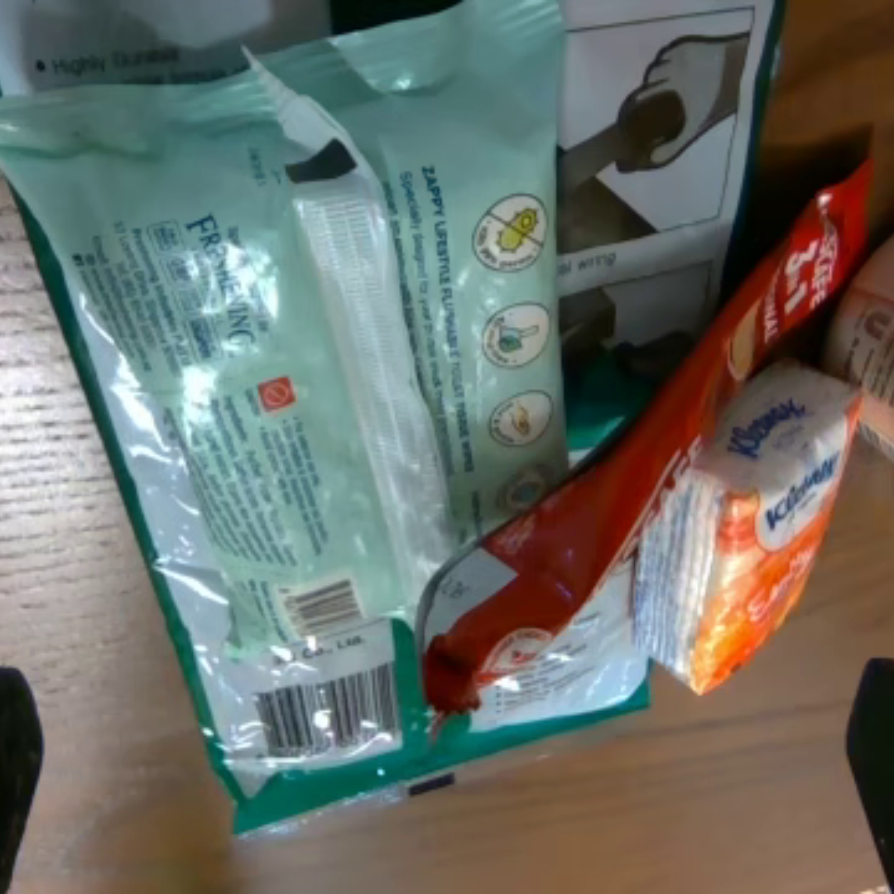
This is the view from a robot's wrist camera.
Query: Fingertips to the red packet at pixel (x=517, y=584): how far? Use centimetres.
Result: Roughly 5 cm.
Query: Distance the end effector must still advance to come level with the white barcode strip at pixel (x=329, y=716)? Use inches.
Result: Approximately 4 in.
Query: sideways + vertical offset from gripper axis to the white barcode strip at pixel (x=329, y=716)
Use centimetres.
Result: The in-plane displacement from the gripper axis to the white barcode strip at pixel (x=329, y=716) amounts to 3 cm to the left and 9 cm down.
